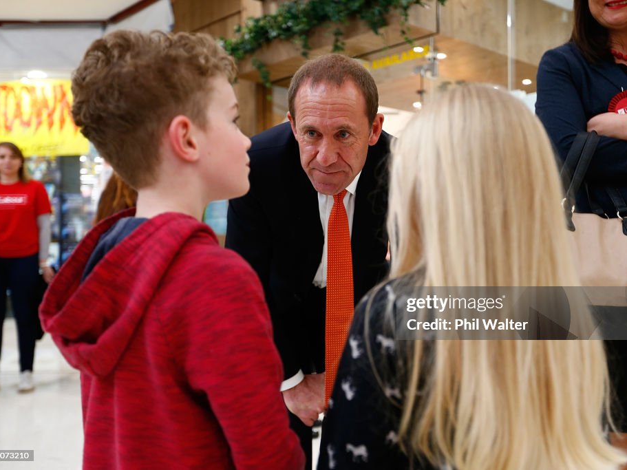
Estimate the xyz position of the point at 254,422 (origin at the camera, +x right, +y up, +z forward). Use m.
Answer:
(-0.08, -0.26, 0.86)

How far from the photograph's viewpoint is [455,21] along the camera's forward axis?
5.42 m

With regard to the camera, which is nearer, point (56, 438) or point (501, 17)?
point (56, 438)

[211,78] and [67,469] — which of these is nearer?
[211,78]

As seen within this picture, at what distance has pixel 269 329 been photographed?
3.02ft

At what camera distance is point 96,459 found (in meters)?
0.97

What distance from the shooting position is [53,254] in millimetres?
8995

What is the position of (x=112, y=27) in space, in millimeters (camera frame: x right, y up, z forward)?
(-2636, 2719, 8157)

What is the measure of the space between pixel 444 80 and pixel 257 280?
16.3ft

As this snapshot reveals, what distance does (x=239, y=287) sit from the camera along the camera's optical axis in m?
0.89

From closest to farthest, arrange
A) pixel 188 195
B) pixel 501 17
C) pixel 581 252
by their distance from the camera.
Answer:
1. pixel 188 195
2. pixel 581 252
3. pixel 501 17

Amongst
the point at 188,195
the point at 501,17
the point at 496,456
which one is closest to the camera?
the point at 496,456

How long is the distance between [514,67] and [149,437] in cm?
459

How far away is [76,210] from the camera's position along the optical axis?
29.9 ft

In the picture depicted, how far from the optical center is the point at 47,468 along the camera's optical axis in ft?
9.08

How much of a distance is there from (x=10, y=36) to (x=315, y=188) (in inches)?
327

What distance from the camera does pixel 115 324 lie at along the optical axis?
875mm

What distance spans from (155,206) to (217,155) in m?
0.13

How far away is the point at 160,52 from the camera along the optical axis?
0.99 meters

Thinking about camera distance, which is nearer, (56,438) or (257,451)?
(257,451)

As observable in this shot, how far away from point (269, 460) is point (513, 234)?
467 millimetres

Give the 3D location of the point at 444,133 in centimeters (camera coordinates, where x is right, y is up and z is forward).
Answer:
(18, 14, 86)

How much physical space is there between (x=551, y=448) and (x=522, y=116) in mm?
470
